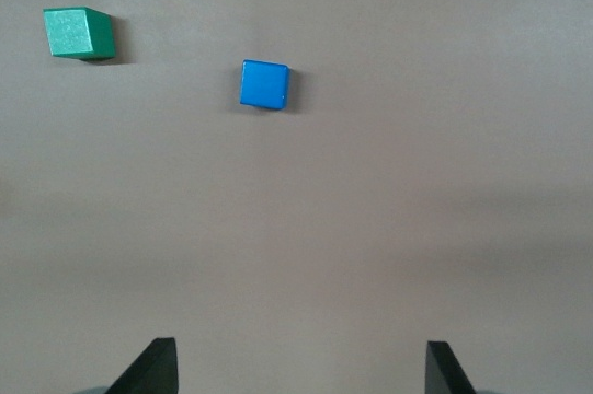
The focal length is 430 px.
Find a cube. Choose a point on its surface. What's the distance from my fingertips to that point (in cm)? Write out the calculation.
Where the fingertips would meet: pixel (305, 351), depth ≈ 16.4 cm
Cube: pixel (79, 32), depth ≈ 46.9 cm
Forward = object depth − fingertip depth = 46.9 − 16.4 = 30.5 cm
Right of the fingertips ≈ -27.3 cm
Down from the fingertips ≈ -24.5 cm
Distance = √(forward² + right² + down²) = √(30.5² + (-27.3)² + (-24.5)²) = 47.7 cm
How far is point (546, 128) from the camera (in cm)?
53.9
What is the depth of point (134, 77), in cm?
52.7
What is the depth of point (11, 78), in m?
0.529
